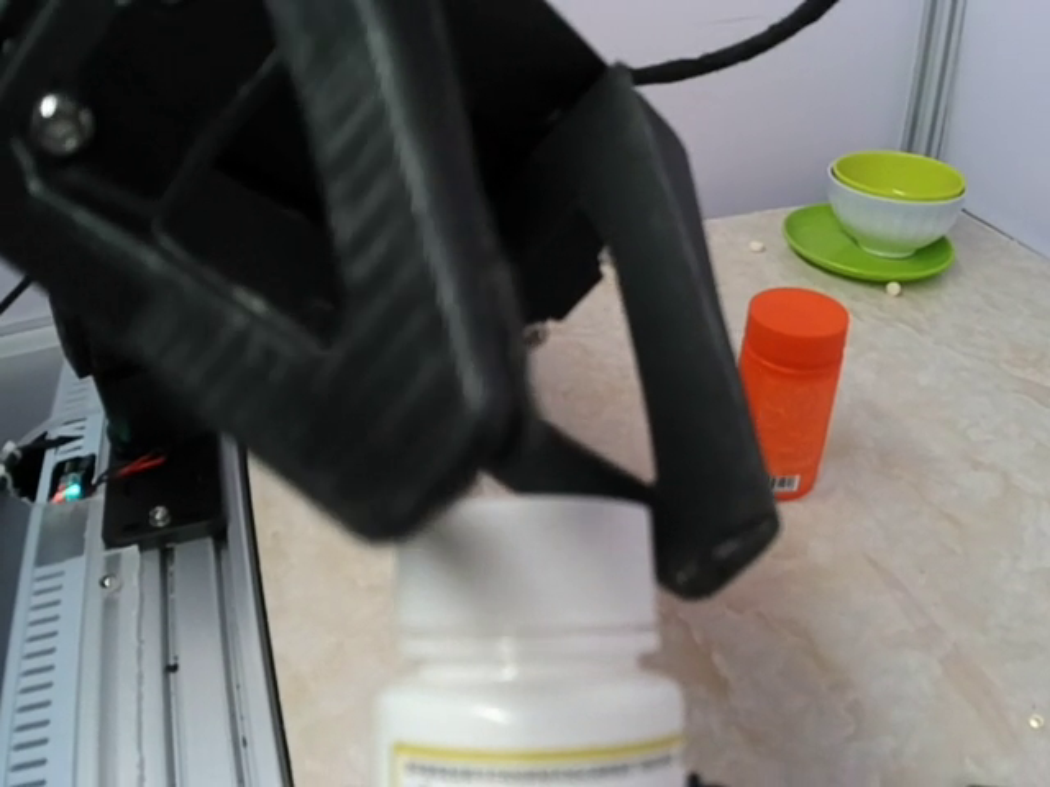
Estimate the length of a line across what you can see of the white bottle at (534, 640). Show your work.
Actual span ≈ 2.6 cm
Opposite edges: (399, 640), (657, 640)
Span in pixels = 657 - 399 = 258 px
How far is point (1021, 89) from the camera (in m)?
0.718
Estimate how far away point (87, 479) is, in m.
0.478
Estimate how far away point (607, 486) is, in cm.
10.7
